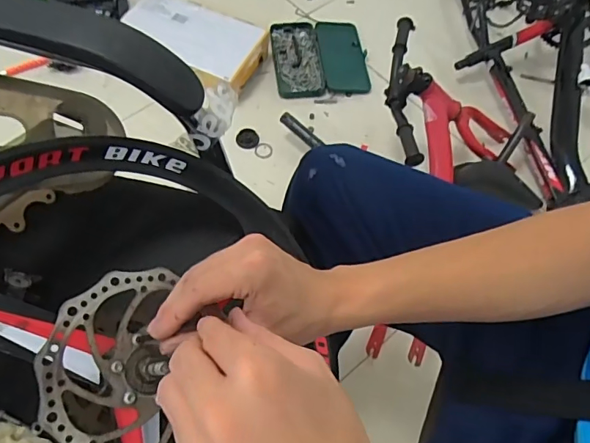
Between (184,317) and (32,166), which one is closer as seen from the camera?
(184,317)

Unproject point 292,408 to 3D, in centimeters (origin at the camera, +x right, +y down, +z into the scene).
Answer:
(-0.1, 8.2, 20.5)

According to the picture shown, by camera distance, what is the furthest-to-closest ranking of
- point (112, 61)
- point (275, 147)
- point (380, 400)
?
1. point (275, 147)
2. point (380, 400)
3. point (112, 61)

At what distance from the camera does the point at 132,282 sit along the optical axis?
36.3 cm

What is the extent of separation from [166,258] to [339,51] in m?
0.968

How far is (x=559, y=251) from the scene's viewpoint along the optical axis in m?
0.334

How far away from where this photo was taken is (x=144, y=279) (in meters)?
0.369

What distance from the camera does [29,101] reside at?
446mm

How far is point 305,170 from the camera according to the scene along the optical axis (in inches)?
21.49

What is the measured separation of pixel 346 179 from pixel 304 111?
73.8 cm

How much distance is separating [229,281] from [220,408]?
0.108 metres

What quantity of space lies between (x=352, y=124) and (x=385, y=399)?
66.4 centimetres

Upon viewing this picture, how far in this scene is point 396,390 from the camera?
84.8 centimetres

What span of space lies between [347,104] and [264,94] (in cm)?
21.3

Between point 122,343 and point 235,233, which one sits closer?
point 122,343

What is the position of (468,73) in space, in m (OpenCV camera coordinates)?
(0.456, -0.388, 1.280)

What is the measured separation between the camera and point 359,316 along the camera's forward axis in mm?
337

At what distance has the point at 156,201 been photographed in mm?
530

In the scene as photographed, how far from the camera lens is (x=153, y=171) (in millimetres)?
455

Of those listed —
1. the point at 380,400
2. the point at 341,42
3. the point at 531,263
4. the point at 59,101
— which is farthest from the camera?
the point at 341,42

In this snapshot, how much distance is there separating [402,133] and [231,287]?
0.725m

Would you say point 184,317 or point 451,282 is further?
point 451,282

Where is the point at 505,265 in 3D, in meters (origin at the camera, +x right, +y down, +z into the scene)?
(0.147, 0.031, 0.337)
